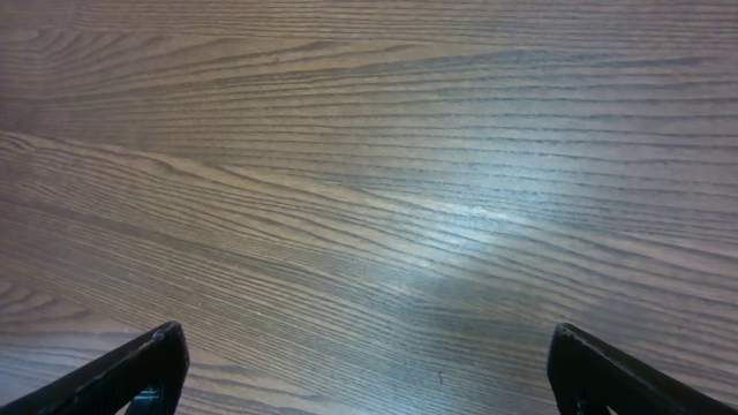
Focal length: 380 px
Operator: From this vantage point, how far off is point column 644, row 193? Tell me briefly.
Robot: From the lens, point column 644, row 193 is about 239mm away.
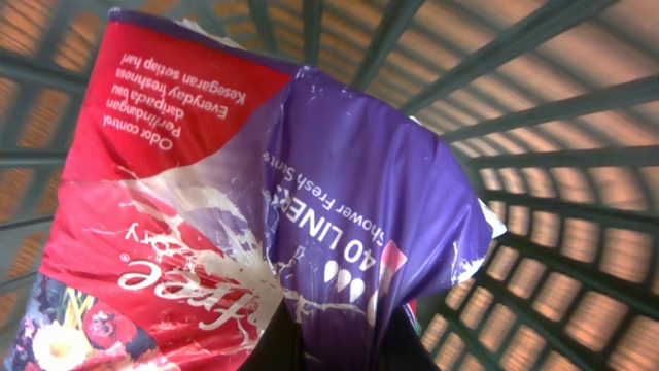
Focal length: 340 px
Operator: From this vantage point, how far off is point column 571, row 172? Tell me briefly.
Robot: From the lens, point column 571, row 172 is about 156mm away.
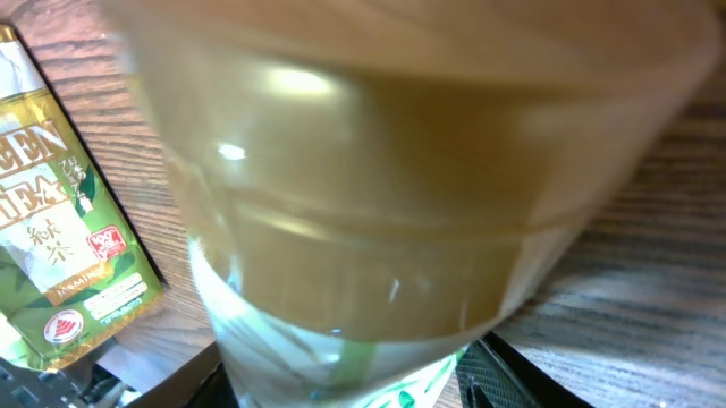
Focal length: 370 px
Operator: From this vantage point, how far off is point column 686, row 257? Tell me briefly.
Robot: From the lens, point column 686, row 257 is about 62mm away.
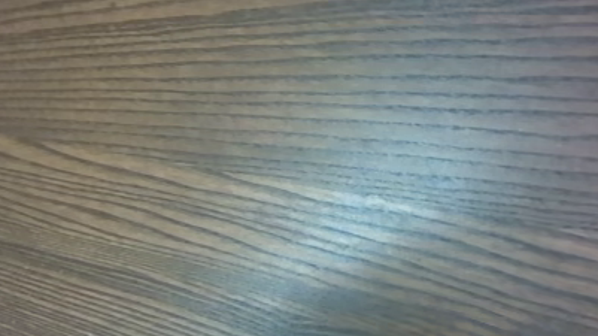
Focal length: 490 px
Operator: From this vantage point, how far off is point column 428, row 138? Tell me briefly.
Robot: From the lens, point column 428, row 138 is about 277mm away.
